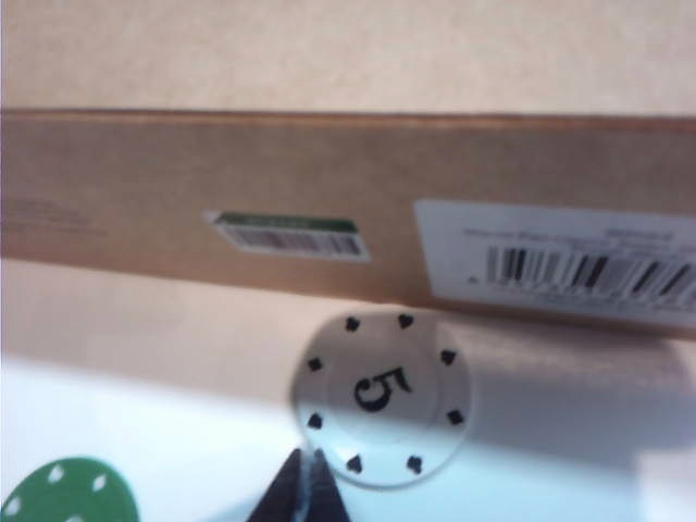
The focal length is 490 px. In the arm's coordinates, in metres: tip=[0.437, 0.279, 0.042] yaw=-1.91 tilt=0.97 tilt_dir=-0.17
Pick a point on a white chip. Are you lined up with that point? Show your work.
White chip: pixel (381, 397)
Spot straight below the gripper: (325, 454)
Offset right in the picture: about 0.012 m
Offset up in the picture: about 0.012 m
Picture right, in the arm's axes = (cos(yaw), sin(yaw)) = (cos(-1.91), sin(-1.91)) = (-0.333, -0.943)
Picture up, in the arm's axes = (-sin(yaw), cos(yaw)) = (0.943, -0.333)
Move = offset right * picture right + offset up * picture up = 0.012 * (-0.333, -0.943) + 0.012 * (0.943, -0.333) = (0.007, -0.015) m
Target = tip + move = (0.437, 0.279) + (0.007, -0.015) = (0.444, 0.264) m
Length of the move = sqrt(0.007^2 + (-0.015)^2) = 0.017 m
Lined up (within 0.02 m)? 0.017 < 0.02, so yes
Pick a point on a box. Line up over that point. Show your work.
Box: pixel (326, 207)
Spot straight below the gripper: (325, 454)
Offset right in the picture: about 0.012 m
Offset up in the picture: about 0.033 m
Picture right, in the arm's axes = (cos(yaw), sin(yaw)) = (cos(-1.91), sin(-1.91)) = (-0.333, -0.943)
Picture up, in the arm's axes = (-sin(yaw), cos(yaw)) = (0.943, -0.333)
Move = offset right * picture right + offset up * picture up = 0.012 * (-0.333, -0.943) + 0.033 * (0.943, -0.333) = (0.027, -0.022) m
Target = tip + move = (0.437, 0.279) + (0.027, -0.022) = (0.464, 0.257) m
Length of the move = sqrt(0.027^2 + (-0.022)^2) = 0.035 m
Already lined up (within 0.02 m)? 0.035 >= 0.02, so no
